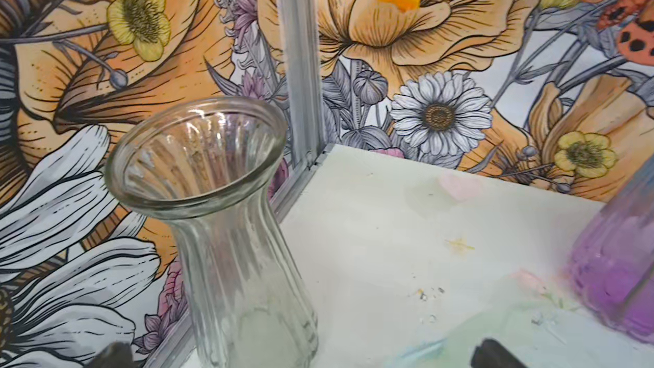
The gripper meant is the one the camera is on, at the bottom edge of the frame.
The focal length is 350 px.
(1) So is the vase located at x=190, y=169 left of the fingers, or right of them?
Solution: Left.
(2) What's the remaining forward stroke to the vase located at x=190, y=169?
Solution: 143 millimetres.
